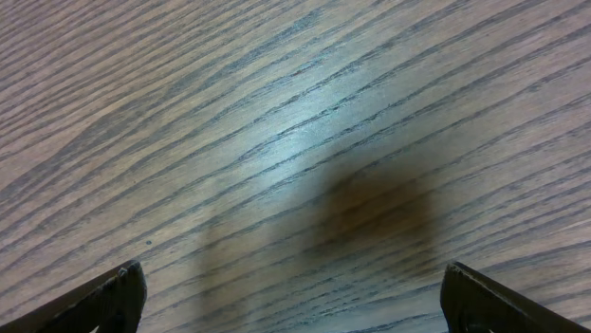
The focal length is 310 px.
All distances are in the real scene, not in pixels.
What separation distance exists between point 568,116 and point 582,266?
0.056m

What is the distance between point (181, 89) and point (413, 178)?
0.106m

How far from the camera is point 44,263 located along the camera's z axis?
146 millimetres

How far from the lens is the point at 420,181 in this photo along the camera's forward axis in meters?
0.122

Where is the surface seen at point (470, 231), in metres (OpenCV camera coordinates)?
(0.068, 0.025, 0.120)

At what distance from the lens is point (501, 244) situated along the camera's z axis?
119 mm

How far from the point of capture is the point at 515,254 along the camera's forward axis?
0.118 meters

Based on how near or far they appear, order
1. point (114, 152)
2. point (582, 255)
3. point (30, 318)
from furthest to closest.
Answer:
point (114, 152), point (582, 255), point (30, 318)

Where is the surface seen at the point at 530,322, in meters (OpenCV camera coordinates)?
(0.047, 0.031, 0.062)

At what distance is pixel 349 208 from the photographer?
12.6 centimetres

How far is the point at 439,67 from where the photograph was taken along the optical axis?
0.121 meters

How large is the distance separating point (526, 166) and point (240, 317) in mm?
131

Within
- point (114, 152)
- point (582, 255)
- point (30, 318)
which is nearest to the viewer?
point (30, 318)

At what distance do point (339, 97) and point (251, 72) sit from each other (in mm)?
39

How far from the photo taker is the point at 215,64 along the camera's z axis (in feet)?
0.437

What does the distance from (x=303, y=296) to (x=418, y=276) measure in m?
0.048

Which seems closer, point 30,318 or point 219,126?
point 30,318

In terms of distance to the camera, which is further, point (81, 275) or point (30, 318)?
point (81, 275)

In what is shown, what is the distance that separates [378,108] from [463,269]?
0.066m

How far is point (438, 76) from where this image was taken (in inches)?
4.76

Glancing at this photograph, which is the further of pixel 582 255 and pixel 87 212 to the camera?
pixel 87 212

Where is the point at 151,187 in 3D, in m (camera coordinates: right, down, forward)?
(-0.065, 0.009, 0.138)

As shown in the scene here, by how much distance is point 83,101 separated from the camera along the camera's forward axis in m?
0.142
